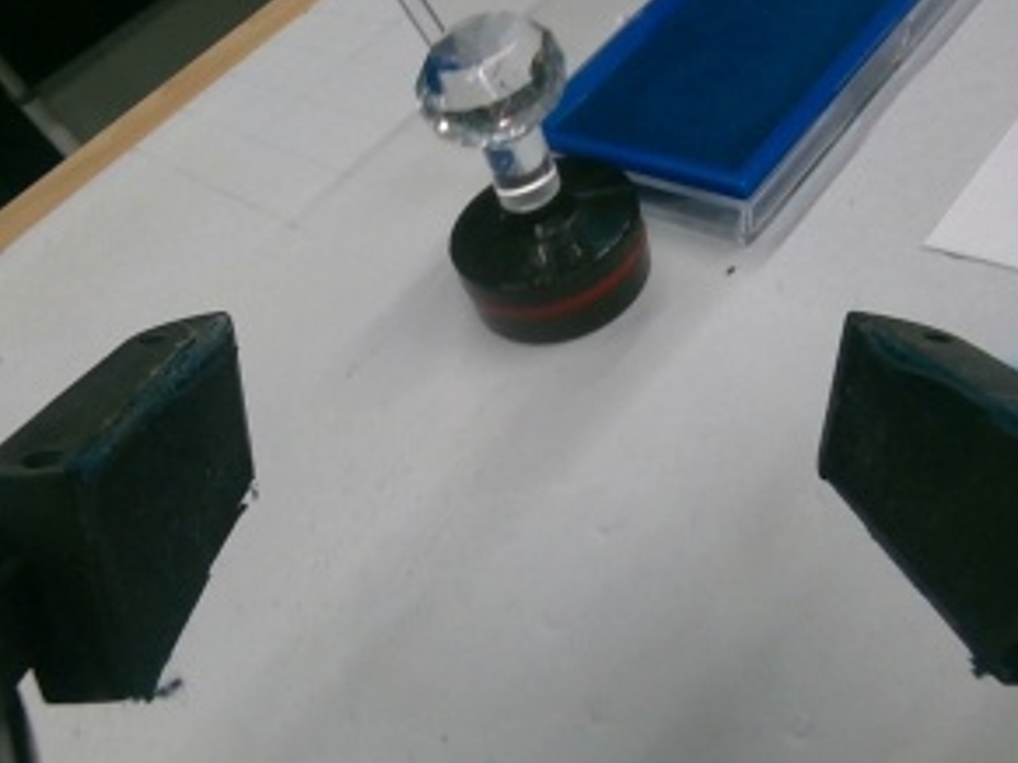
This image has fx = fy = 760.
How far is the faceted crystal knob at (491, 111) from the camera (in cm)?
16.9
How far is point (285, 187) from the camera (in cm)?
30.4
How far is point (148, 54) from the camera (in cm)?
150.7
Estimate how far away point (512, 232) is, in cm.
19.9
